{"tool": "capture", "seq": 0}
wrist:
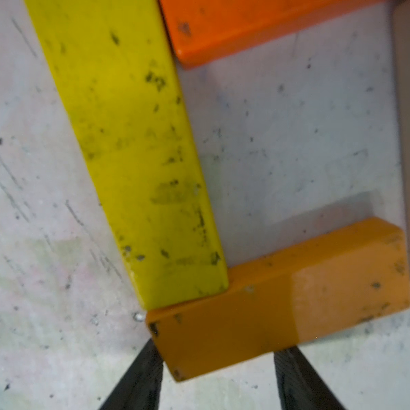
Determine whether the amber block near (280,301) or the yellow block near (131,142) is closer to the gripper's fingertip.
the amber block
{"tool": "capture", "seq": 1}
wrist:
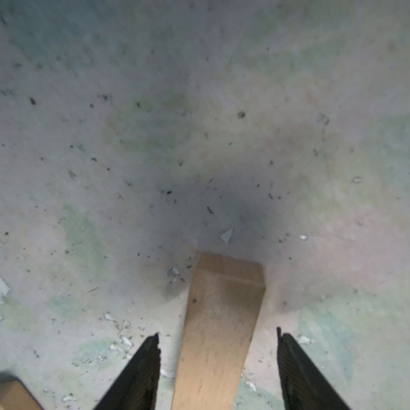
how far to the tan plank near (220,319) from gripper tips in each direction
right by 2 mm, up by 12 mm and forward by 1 mm
